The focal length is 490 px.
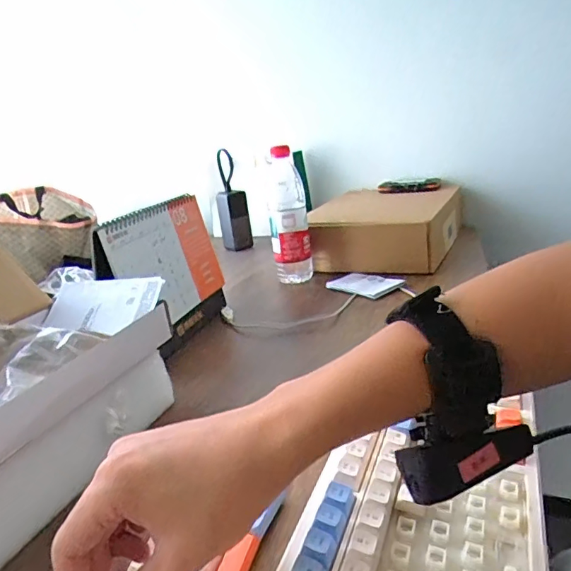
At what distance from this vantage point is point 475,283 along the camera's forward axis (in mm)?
273

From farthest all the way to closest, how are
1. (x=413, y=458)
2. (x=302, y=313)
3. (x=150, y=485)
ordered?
(x=302, y=313), (x=413, y=458), (x=150, y=485)

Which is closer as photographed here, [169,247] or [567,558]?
[567,558]

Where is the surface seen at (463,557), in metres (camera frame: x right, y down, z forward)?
(0.100, 0.153, 0.278)

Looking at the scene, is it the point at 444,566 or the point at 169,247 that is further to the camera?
the point at 169,247

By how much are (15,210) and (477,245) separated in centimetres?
117.9

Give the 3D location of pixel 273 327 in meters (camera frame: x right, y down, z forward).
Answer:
(-0.016, 0.057, 0.665)

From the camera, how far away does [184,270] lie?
2.211 ft

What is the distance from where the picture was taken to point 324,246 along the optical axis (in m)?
0.905

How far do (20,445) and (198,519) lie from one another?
0.615ft

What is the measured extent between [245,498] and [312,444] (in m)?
0.039

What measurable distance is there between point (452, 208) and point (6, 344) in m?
0.805

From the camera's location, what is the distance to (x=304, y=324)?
66.4 centimetres

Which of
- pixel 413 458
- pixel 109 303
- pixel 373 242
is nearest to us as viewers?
pixel 413 458

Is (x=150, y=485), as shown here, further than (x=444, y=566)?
No

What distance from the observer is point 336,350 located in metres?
0.635

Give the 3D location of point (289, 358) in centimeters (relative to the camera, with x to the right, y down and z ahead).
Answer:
(0.5, 9.0, 60.2)

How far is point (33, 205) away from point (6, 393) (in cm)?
118.6

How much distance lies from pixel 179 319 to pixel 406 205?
686 millimetres

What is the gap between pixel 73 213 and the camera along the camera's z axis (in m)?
1.424

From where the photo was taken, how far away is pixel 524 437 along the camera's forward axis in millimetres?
271

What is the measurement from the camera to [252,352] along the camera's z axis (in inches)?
24.21

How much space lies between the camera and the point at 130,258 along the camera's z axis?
57.9 centimetres
